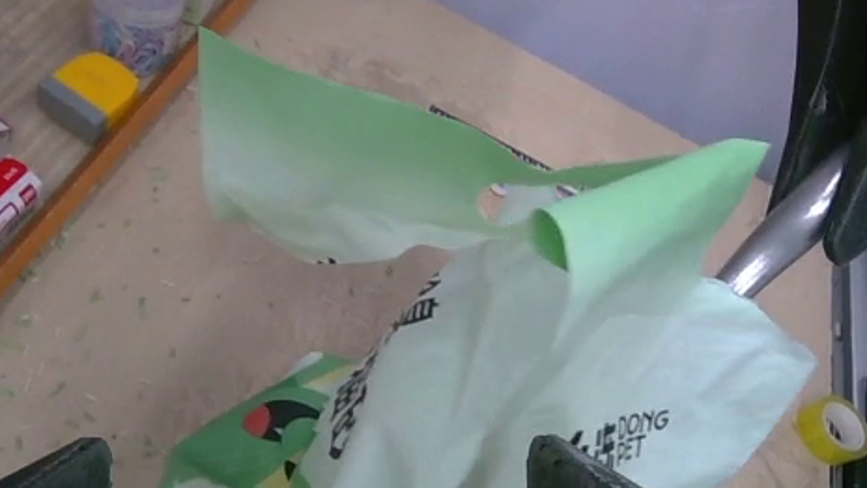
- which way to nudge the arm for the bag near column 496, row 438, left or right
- Right
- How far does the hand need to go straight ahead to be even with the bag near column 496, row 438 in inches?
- Roughly 1.1 inches
